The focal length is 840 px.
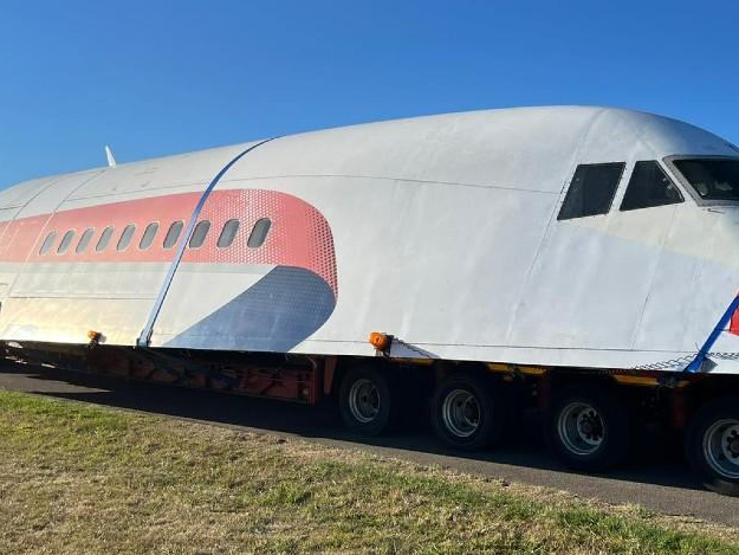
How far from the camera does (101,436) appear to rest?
30.5ft

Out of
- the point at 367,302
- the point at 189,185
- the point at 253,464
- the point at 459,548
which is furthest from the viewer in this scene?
the point at 189,185

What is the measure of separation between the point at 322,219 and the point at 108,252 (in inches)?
169

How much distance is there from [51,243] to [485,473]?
9.29 metres

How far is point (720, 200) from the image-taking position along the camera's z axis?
23.9 feet

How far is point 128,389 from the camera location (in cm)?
1502

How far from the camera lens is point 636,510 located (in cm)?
640

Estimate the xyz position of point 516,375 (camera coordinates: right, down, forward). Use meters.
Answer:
(1.50, 1.00, 8.48)

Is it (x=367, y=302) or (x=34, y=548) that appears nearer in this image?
(x=34, y=548)

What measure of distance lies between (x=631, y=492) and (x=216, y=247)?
617cm

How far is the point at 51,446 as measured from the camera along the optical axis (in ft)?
28.8

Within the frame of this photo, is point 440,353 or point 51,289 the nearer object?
point 440,353

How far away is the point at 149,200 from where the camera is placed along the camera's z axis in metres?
12.8

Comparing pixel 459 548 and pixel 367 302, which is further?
pixel 367 302

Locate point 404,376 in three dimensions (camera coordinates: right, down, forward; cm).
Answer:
(42, 116, 981)

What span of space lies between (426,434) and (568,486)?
9.36 ft

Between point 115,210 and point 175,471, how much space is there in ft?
22.1

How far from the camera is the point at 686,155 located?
25.3 feet

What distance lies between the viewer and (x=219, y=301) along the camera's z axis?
10558 millimetres

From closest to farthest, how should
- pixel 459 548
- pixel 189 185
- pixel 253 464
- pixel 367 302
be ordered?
pixel 459 548, pixel 253 464, pixel 367 302, pixel 189 185

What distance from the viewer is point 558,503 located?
6.57 meters

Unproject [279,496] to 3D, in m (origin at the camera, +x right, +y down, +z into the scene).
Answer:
(-0.70, 1.71, 6.67)

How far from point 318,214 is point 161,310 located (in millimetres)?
2640
